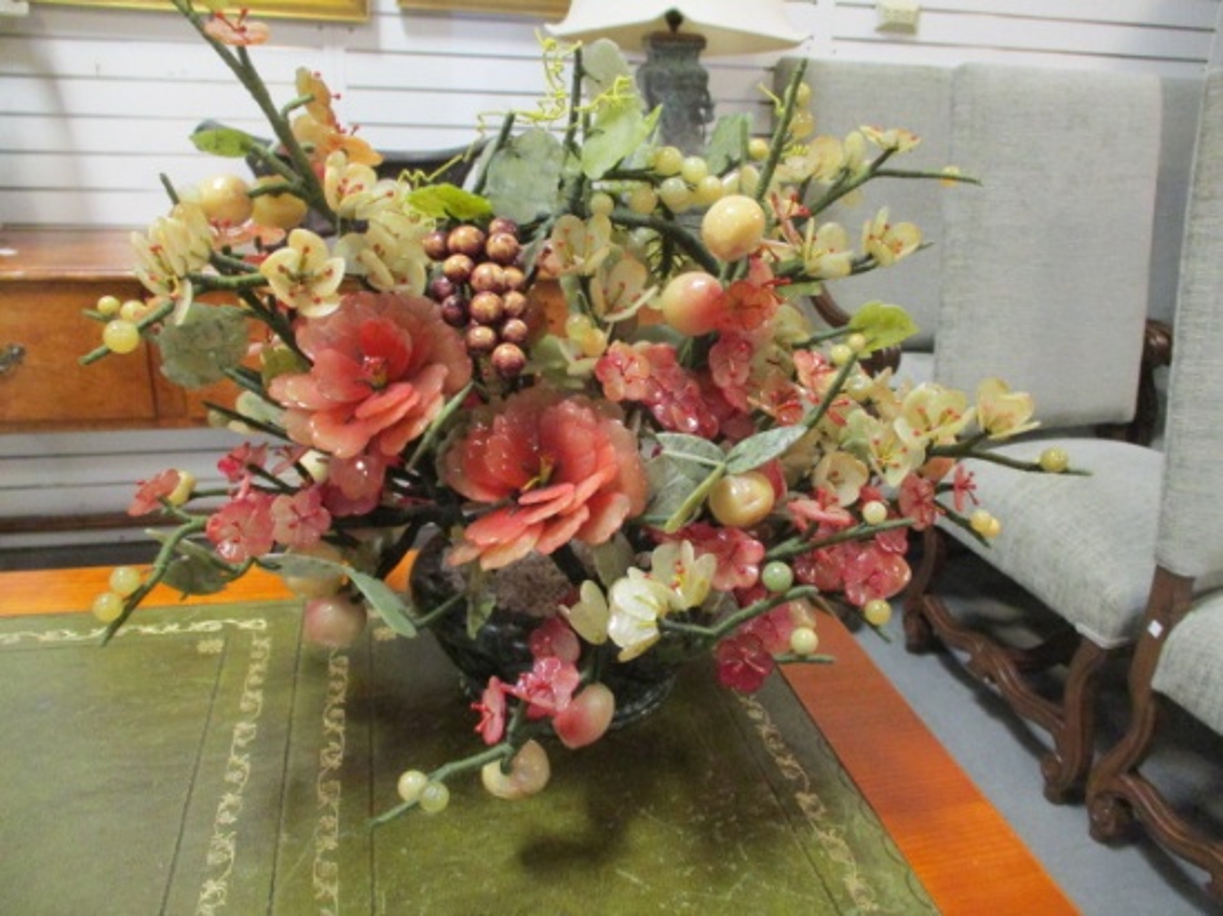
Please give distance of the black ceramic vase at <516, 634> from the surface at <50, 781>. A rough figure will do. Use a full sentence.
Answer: A straight line from the black ceramic vase at <516, 634> to the surface at <50, 781> would be 0.5 meters long.
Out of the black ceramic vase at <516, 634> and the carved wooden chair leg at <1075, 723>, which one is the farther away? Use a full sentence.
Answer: Checking the black ceramic vase at <516, 634> against the carved wooden chair leg at <1075, 723>, the farther from the camera turns out to be the carved wooden chair leg.
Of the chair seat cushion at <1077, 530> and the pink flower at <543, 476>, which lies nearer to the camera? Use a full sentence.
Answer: When the chair seat cushion at <1077, 530> and the pink flower at <543, 476> are compared by distance to the camera, the closer is the pink flower.
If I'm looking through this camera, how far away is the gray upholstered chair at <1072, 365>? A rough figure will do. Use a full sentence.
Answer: The camera is separated from the gray upholstered chair at <1072, 365> by 2.3 meters.
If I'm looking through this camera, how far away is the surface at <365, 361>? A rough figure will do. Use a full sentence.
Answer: The distance between the lens and the surface at <365, 361> is 1.2 meters.
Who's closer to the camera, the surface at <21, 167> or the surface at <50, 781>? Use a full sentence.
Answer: Between the surface at <21, 167> and the surface at <50, 781>, the one more in the foreground is the surface at <50, 781>.
